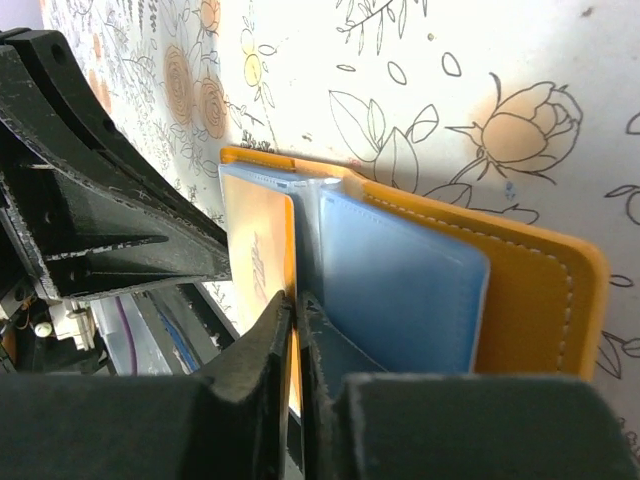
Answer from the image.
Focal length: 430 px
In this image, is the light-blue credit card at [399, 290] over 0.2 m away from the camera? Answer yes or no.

no

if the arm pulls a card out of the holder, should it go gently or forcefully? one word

Gently

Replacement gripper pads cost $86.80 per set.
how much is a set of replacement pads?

$86.80 per set

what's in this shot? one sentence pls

A close-up of a dark gripper at an open wallet-like item with stitched edging and cards or card-like panels, on a surface printed with a floral pattern.

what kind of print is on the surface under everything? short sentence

It has line-drawn flowers and leaves on a white background.

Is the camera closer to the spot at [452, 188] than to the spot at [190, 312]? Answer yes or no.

yes

